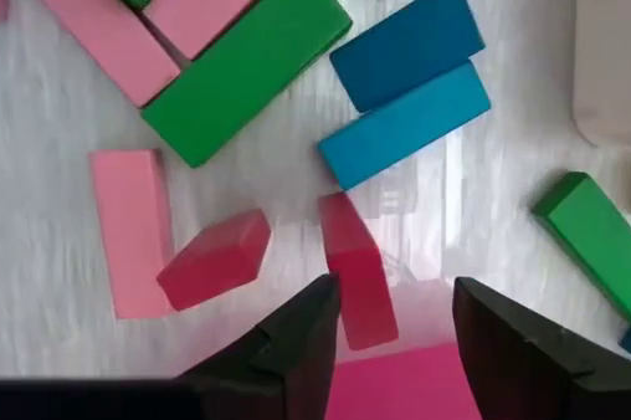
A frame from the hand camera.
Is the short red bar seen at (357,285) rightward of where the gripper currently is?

No

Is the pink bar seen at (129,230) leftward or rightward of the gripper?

left

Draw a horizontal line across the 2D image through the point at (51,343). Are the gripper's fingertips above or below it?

Above

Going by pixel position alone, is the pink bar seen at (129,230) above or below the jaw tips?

Above

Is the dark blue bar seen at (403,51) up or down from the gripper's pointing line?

up

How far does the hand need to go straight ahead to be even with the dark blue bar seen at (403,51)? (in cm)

9.1

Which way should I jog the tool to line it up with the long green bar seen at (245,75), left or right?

left

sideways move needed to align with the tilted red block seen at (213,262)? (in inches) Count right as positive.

-2.3

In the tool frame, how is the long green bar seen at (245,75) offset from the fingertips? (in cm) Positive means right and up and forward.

(-5.7, 5.5, 7.9)

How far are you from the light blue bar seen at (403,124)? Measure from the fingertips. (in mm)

90

